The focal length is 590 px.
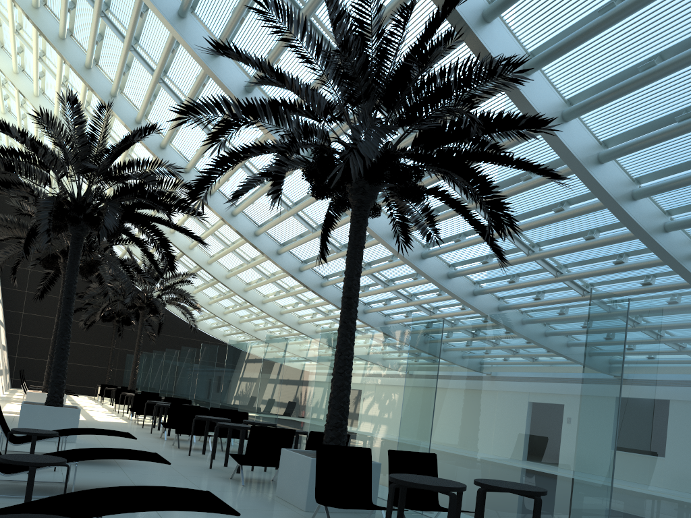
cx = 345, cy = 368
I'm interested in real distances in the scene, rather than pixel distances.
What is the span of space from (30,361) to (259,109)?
3065cm

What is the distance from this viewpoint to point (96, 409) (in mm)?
22555

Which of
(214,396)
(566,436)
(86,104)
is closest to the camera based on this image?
(566,436)

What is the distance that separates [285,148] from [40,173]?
7.80 meters

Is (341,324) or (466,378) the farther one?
(341,324)

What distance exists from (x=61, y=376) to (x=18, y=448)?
7.53 ft

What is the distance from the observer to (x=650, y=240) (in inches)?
399

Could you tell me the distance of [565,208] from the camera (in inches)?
442

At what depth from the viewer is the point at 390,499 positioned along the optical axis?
196 inches

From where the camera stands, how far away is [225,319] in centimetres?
3140

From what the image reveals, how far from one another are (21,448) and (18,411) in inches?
342

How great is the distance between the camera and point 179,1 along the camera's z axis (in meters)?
12.3

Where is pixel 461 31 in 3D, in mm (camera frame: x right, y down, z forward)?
(1642, -4784, 8345)

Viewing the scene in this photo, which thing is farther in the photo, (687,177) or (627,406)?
(687,177)

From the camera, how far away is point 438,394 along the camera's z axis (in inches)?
311

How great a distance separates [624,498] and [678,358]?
52.2 inches

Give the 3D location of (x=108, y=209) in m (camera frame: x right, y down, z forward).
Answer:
(-4.23, -2.85, 10.53)

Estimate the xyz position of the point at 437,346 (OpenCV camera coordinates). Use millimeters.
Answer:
(1249, -300, 7975)

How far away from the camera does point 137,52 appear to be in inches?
589

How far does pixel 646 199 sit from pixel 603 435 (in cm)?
639

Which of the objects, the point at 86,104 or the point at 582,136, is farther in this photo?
the point at 86,104

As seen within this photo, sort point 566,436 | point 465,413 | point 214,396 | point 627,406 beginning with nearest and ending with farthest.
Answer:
point 627,406 < point 566,436 < point 465,413 < point 214,396

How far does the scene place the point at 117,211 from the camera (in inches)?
419
